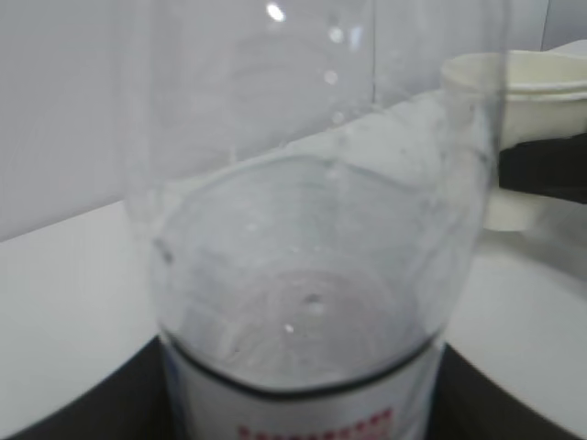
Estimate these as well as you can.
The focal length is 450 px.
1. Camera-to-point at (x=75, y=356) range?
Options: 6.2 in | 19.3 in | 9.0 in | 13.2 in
9.0 in
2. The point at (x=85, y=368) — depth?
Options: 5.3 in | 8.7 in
8.7 in
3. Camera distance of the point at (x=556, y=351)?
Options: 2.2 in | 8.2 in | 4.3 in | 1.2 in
8.2 in
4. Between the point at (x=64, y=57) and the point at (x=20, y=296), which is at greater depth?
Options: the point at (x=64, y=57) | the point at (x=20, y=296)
the point at (x=64, y=57)
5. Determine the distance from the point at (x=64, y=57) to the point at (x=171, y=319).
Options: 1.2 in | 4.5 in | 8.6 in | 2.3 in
8.6 in
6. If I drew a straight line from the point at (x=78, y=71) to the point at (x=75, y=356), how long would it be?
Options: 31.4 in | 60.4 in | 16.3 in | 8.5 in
8.5 in
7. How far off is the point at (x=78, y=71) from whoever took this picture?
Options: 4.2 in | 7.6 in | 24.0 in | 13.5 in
13.5 in
